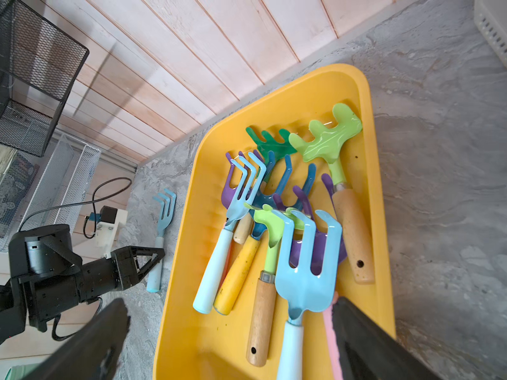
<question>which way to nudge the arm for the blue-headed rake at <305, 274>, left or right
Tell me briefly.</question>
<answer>My answer: right.</answer>
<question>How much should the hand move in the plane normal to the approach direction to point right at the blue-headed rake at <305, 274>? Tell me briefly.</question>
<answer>You'd move 7.1 cm to the right and 7.6 cm down.</answer>
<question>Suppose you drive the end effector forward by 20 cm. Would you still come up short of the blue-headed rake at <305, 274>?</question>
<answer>no</answer>
